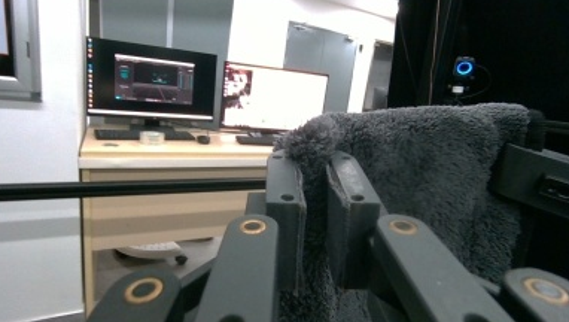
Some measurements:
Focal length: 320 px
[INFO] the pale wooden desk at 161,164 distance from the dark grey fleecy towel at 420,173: 124 centimetres
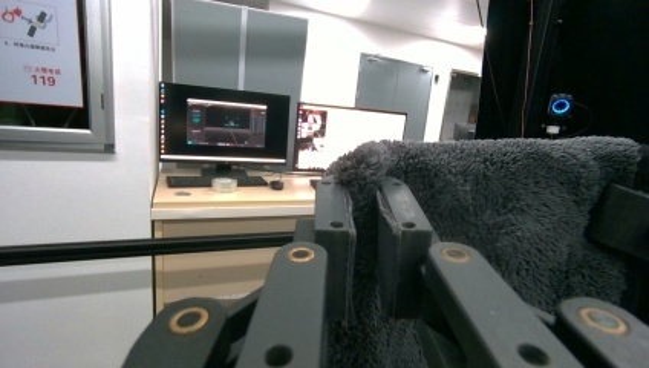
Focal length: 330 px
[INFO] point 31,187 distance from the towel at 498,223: 130 centimetres
